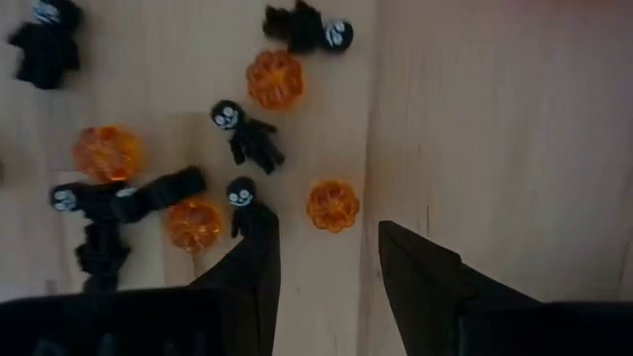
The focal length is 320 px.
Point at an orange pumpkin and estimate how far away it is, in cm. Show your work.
Location: (106, 149)
Opposite edges: (75, 157), (140, 150)
Apparent span = sqrt((140 - 75)^2 + (157 - 150)^2) = 65 px
Actual span ≈ 2.5 cm
Depth = focal length * actual span / apparent span = 320 * 2.5 / 65 = 12.3 cm
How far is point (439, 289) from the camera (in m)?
0.063
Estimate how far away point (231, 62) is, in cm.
13.2
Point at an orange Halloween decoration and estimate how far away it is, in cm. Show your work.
Location: (273, 73)
Opposite edges: (274, 51), (274, 109)
Apparent span = 109 - 51 = 58 px
Actual span ≈ 2.3 cm
Depth = focal length * actual span / apparent span = 320 * 2.3 / 58 = 12.7 cm
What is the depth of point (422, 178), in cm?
14.7
